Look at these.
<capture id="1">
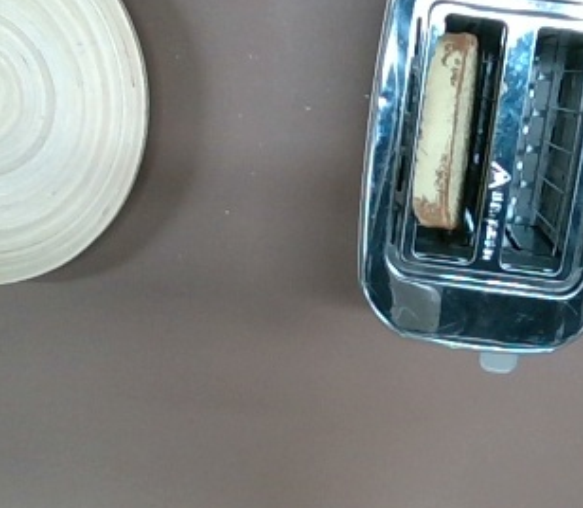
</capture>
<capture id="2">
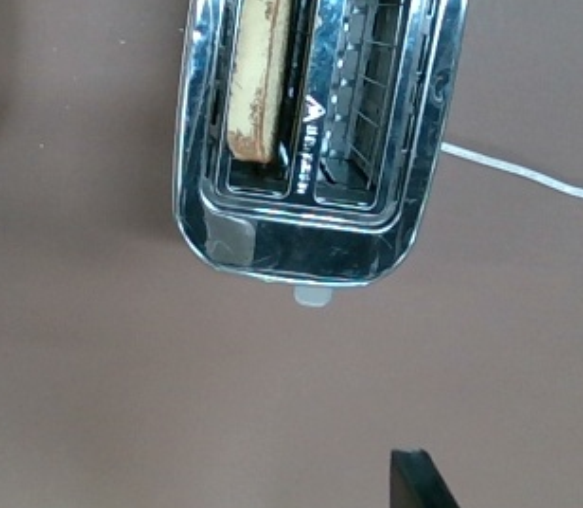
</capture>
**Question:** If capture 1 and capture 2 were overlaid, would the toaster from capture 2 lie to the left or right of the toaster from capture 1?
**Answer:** left

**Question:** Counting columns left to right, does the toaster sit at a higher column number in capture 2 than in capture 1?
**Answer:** no

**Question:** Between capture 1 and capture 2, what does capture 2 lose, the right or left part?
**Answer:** left

